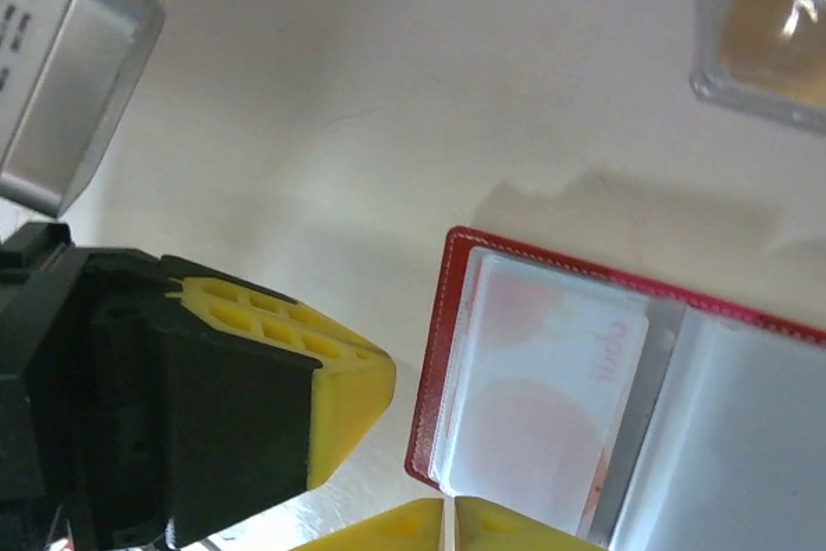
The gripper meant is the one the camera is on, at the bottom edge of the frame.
| sideways alignment to the pale credit card at (547, 393) | 3cm right |
| end effector to the pale credit card at (547, 393) axial | 8cm |
